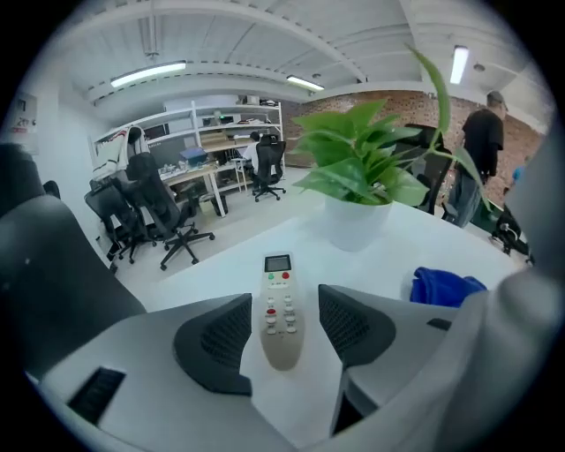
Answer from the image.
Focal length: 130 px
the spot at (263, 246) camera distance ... 207 millimeters
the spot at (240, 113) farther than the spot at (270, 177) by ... 435 millimeters
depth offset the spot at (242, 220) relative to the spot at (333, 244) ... 1610 millimeters
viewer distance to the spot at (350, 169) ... 115 millimeters
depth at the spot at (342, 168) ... 115 millimeters
